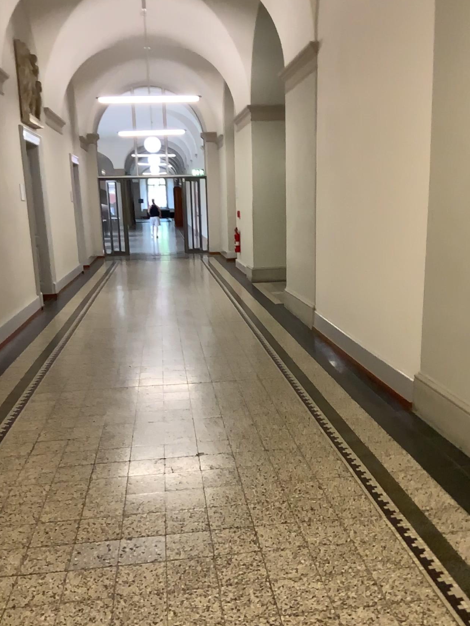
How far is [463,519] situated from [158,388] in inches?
103

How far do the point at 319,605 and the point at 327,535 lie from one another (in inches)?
18.3

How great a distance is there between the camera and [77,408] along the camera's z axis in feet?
14.0

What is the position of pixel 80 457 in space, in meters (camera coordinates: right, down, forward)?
(-0.91, 0.85, 3.44)

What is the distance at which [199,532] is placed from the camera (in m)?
2.64

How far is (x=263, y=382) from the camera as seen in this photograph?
4786 millimetres

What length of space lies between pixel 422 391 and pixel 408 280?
778 mm

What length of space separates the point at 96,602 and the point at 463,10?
339 centimetres

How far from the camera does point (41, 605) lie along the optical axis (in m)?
2.19

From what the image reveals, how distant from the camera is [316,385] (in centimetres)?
471

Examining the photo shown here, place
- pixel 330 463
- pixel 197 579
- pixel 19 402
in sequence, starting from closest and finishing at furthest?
pixel 197 579 < pixel 330 463 < pixel 19 402

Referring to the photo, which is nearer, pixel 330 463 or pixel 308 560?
pixel 308 560

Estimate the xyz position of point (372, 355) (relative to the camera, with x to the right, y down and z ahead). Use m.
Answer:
(1.14, 0.35, 4.89)

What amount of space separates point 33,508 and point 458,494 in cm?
211

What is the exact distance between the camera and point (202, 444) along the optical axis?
3.61 m

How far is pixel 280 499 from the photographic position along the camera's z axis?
2.91 meters

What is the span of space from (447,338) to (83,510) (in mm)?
2355

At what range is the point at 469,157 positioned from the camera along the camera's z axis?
324 centimetres

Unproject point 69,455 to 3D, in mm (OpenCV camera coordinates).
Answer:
(-982, 844, 3478)

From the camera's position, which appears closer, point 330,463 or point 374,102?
point 330,463

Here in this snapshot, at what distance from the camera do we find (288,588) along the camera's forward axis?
7.35ft

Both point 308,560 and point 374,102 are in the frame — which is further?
point 374,102

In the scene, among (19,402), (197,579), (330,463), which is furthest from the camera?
(19,402)
